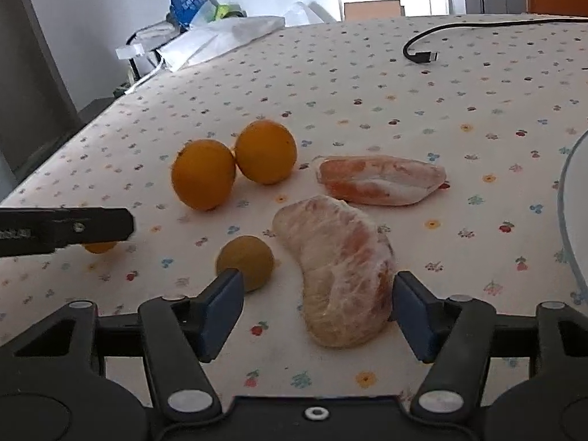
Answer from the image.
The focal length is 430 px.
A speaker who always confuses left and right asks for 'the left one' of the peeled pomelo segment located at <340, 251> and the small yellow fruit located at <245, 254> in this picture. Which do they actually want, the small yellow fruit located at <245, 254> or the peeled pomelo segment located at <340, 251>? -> the peeled pomelo segment
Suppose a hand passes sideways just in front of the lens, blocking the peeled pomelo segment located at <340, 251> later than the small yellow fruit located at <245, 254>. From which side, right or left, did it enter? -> left
